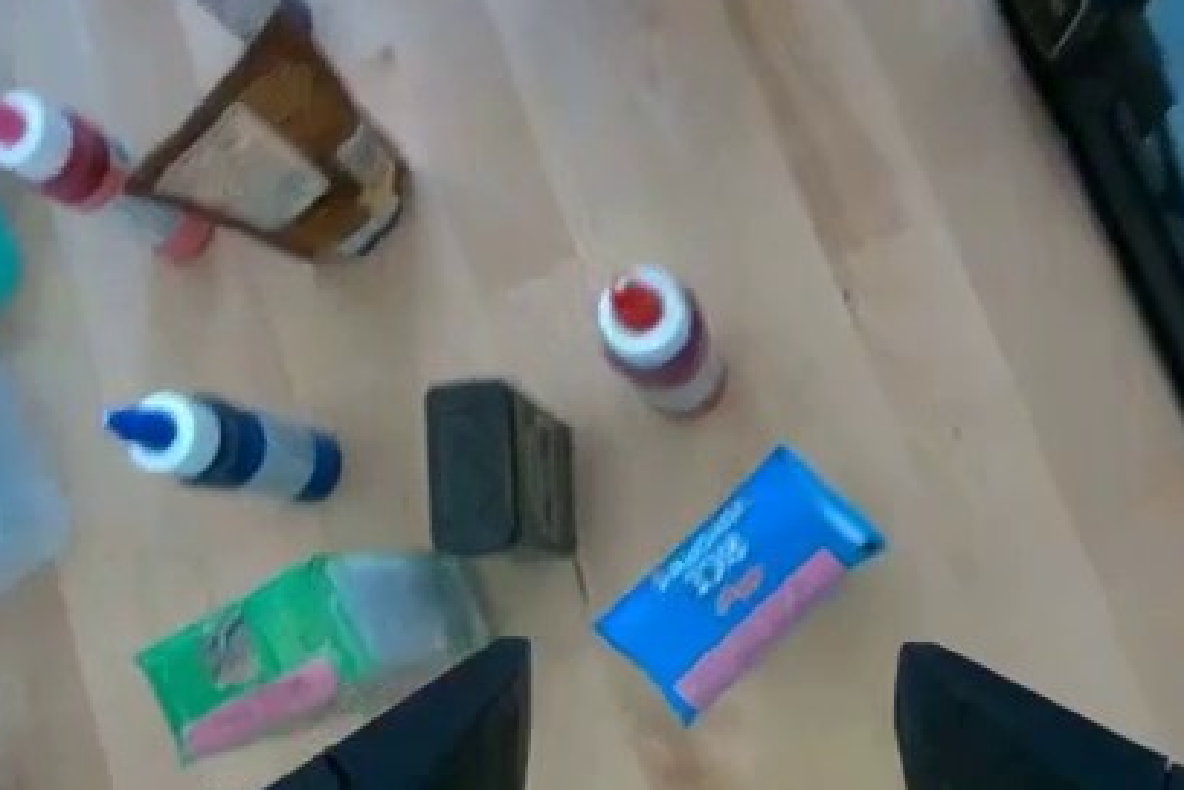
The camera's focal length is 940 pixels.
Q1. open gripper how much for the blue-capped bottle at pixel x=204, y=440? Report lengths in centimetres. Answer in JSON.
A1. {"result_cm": 3.1}

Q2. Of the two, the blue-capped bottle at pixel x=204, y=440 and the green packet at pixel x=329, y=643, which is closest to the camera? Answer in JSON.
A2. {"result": "green packet"}

